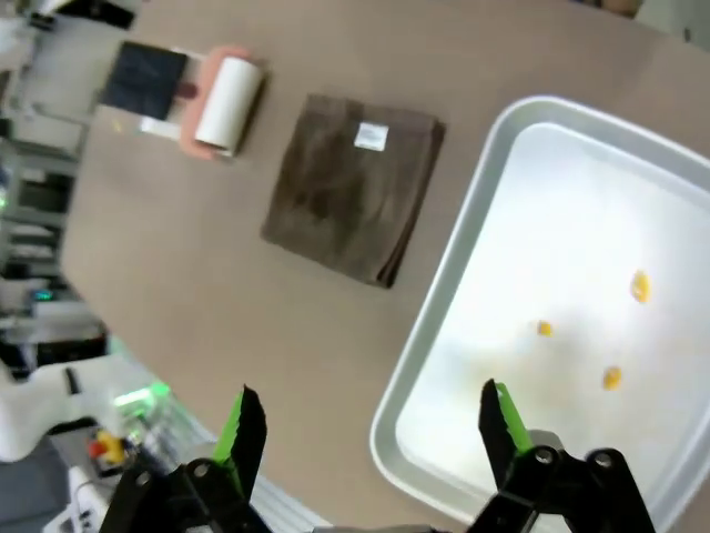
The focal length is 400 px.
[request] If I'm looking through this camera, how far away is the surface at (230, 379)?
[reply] approx. 0.461 m
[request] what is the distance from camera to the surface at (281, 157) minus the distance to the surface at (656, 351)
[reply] approx. 0.173 m
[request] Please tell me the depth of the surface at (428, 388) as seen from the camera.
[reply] approx. 0.348 m
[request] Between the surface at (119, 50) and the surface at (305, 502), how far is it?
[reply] approx. 0.570 m
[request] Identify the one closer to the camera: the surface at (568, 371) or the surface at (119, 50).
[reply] the surface at (568, 371)
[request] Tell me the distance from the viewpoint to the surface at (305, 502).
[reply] approx. 0.412 m
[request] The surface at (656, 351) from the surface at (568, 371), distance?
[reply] approx. 0.079 m
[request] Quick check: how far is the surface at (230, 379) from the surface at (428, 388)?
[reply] approx. 0.244 m
